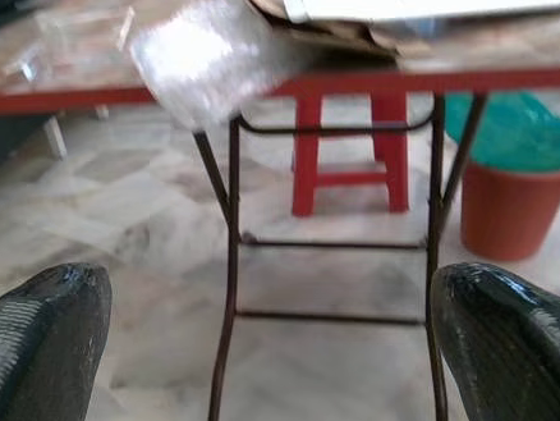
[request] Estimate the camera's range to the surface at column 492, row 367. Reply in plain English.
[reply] It's 81 millimetres away.
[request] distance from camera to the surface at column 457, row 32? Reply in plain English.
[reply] It's 451 millimetres away.
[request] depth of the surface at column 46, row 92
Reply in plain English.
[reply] Roughly 445 millimetres.
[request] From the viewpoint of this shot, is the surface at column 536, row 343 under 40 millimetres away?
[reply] No
